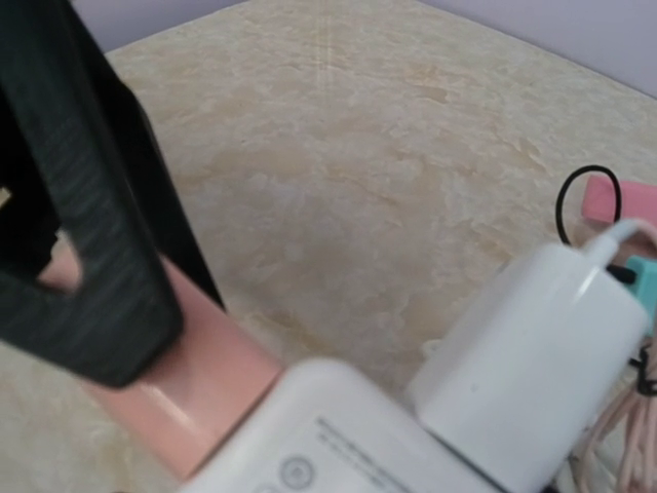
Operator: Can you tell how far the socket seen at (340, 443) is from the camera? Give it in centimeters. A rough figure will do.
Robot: Approximately 8 cm.
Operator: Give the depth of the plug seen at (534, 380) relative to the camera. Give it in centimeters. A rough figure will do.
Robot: About 8 cm from the camera.
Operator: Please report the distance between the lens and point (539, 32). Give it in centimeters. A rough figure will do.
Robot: Its depth is about 57 cm.
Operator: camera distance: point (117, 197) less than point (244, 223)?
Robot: Yes.
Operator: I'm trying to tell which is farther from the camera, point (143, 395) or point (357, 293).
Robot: Point (357, 293) is further.
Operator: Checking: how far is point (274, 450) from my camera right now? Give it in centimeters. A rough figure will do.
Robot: I'd estimate 8 cm.
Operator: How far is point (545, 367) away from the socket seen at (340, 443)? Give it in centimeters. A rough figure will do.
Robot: It's about 4 cm.
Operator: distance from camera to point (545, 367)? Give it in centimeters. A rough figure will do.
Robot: Estimated at 8 cm.
